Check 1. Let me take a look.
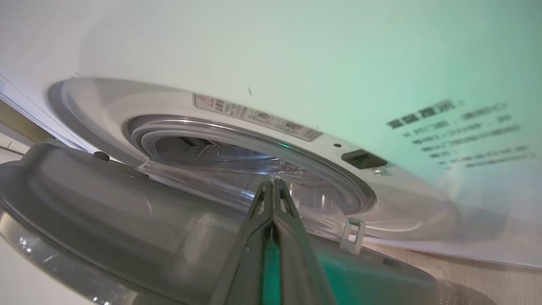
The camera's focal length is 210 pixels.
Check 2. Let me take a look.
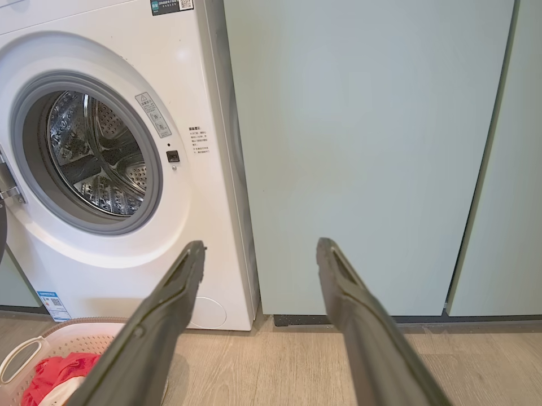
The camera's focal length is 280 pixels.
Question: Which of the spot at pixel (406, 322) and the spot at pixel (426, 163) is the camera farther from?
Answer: The spot at pixel (406, 322)

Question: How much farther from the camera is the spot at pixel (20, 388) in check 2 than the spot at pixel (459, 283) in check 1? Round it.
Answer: 7 cm

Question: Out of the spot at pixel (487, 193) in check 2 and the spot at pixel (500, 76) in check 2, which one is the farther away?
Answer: The spot at pixel (487, 193) in check 2

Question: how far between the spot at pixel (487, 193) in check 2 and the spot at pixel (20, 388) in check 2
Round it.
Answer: 96 cm

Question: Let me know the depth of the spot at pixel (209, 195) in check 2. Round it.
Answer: 52 cm

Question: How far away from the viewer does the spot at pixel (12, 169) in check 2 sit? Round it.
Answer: 56 cm

